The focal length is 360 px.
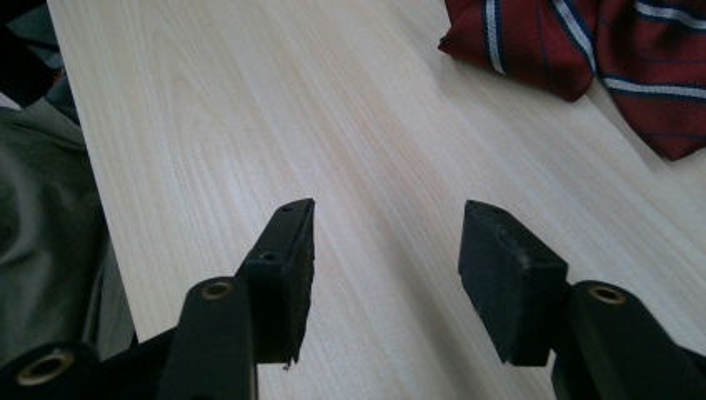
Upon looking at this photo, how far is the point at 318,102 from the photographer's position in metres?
0.187

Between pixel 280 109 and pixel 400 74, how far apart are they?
0.212 ft

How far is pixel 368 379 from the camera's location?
0.475 ft

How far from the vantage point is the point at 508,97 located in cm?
16.4

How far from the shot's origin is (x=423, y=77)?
0.177 m

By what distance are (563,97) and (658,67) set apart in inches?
1.40

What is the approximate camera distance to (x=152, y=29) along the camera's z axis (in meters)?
0.233

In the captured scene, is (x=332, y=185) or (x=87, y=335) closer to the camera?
(x=332, y=185)

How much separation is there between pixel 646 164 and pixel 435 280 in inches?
3.78

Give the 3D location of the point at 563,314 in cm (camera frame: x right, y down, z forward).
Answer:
(4.1, 2.2, 6.9)

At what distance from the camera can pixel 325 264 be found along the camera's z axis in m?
0.162

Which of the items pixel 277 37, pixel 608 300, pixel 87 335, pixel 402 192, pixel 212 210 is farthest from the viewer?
pixel 87 335

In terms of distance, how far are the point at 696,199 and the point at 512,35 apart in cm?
9.4

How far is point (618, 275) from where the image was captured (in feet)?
0.441

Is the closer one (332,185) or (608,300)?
(608,300)

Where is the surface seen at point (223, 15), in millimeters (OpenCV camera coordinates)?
(-78, -113, 220)

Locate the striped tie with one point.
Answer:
(585, 50)

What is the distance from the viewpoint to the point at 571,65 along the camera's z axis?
0.144 meters
